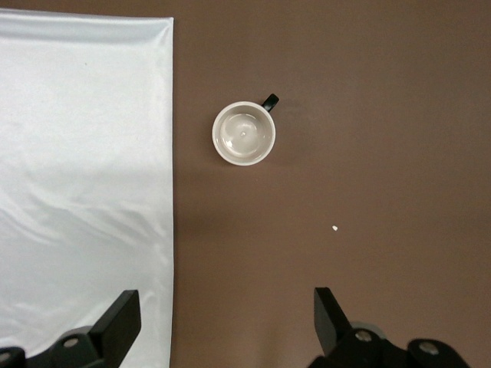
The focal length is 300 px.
**Question:** how far from the black handle at column 270, row 103 are the gripper tips right now
**Answer:** Around 352 mm, I'd say.

**Question:** How far off is the cup at column 244, row 132 from the fingertips in each gripper direction?
**Answer:** 9 mm right, 110 mm up and 375 mm forward, gripper frame.

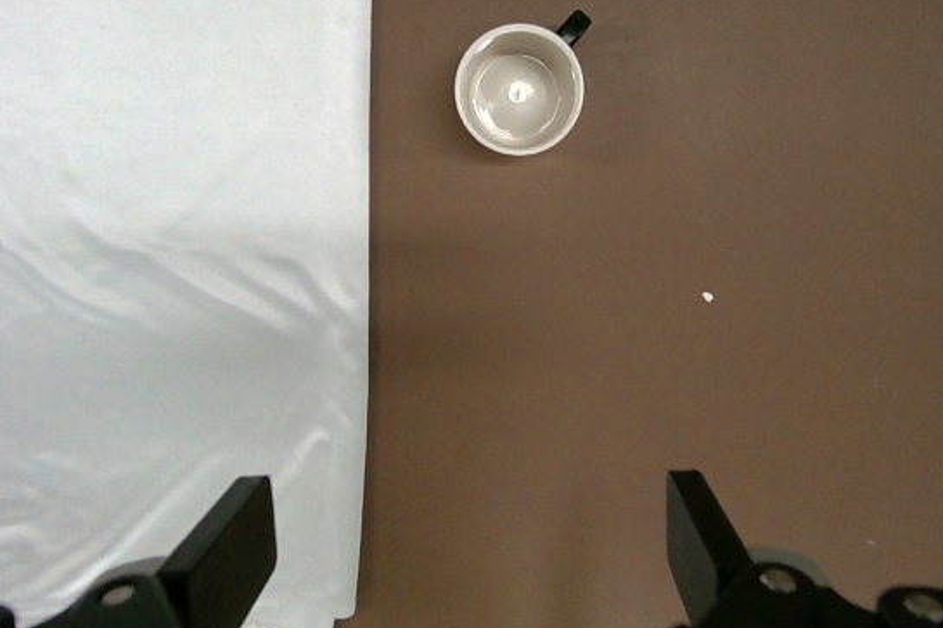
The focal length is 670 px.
**Question:** how far from the cup at column 518, row 80 are the gripper tips right now
**Answer:** Around 447 mm, I'd say.

**Question:** How far off is the black handle at column 575, row 25 from the fingertips in each gripper direction?
**Answer:** 59 mm right, 181 mm up and 365 mm forward, gripper frame.

